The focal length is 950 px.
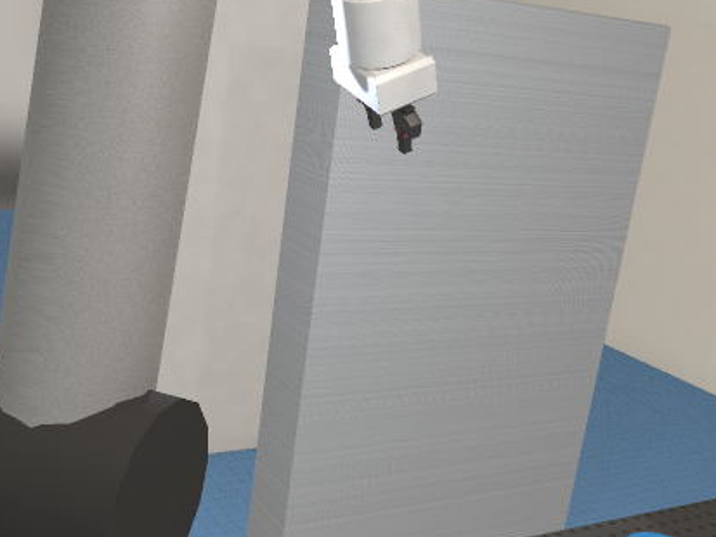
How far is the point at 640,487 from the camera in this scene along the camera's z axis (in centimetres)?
251.5

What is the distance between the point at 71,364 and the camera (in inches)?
15.68

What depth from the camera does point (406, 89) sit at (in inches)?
33.03

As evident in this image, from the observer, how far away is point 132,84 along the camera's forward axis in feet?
1.278

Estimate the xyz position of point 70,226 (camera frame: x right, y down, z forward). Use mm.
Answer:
(-121, -18, 392)

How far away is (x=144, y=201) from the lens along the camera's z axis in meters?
0.400

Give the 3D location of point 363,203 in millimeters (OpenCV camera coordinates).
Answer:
(8, -111, 1629)

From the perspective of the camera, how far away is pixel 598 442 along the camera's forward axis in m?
2.773

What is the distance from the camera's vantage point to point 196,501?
1.538 ft

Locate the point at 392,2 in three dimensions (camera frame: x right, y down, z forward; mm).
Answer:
(28, -220, 792)

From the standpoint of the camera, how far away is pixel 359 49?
81.9 cm

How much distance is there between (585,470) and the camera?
257.0 centimetres
